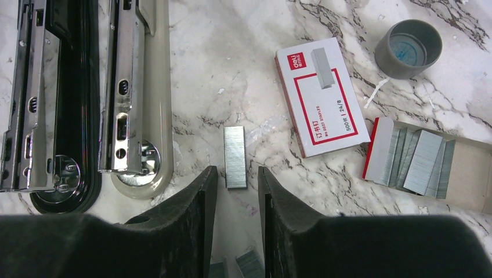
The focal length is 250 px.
How much reach is still needed along the approach axis to get level with the red-and-white box near (326, 118), in cm? No need to be exact.
around 2 cm
So how far away from us is the grey cap near (409, 48) in this picture, in cm? No need to be exact.
around 16 cm
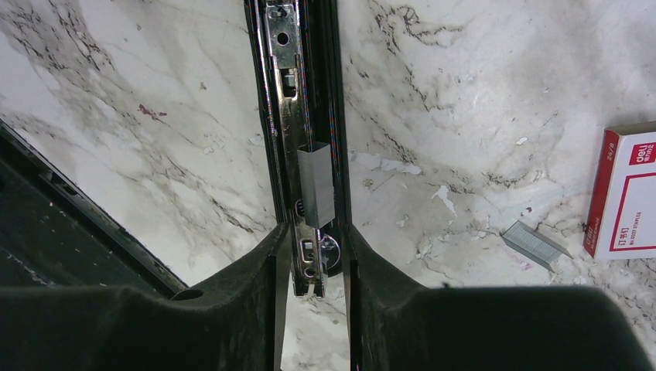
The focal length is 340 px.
So how far away from us is the white-and-red box near (620, 235) in this picture, in cm? No need to be exact.
around 16 cm
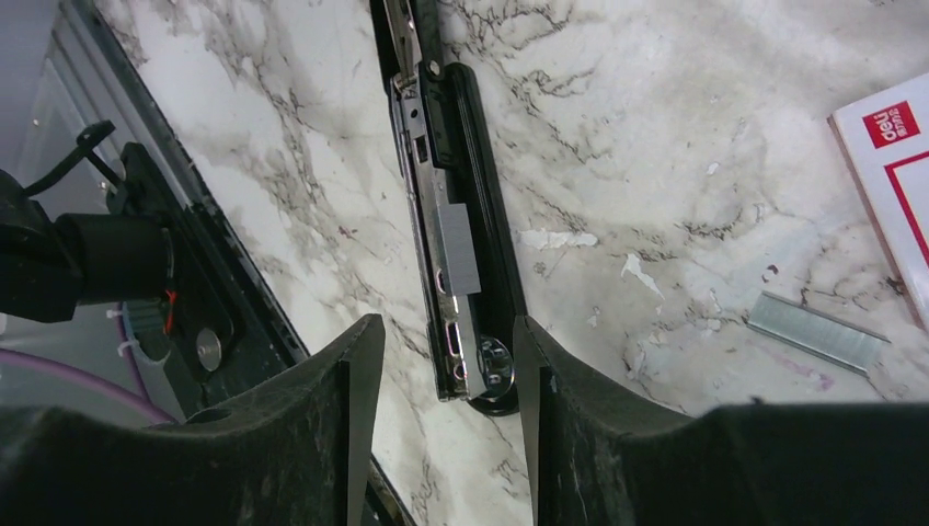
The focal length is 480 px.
So how far away from us is the white-and-red box near (879, 125) in this picture, in cm? No need to be exact.
around 13 cm
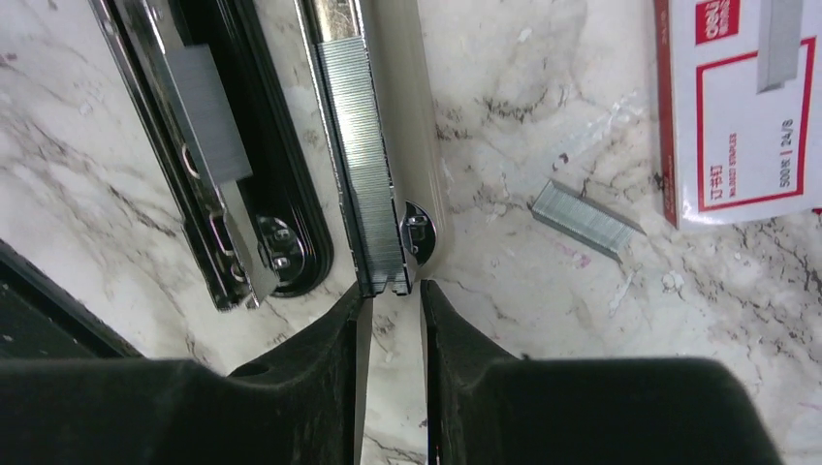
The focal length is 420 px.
So how far away from us is the white-and-red box near (738, 47) in this picture, in cm? No need to be exact.
around 11 cm
